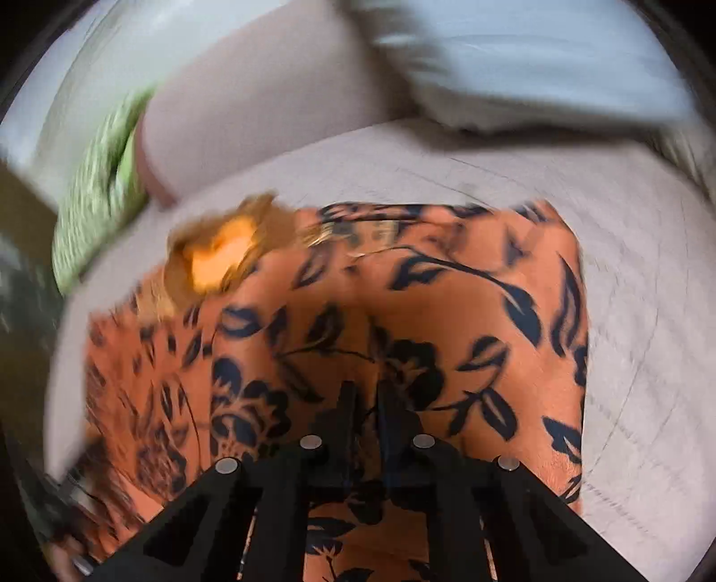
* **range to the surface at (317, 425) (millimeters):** 82
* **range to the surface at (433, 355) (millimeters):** 100
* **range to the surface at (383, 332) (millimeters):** 109
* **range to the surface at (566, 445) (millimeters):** 70
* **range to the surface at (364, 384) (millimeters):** 102
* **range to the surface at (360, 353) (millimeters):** 107
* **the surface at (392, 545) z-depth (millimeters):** 71
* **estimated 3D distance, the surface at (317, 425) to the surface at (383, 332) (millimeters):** 45
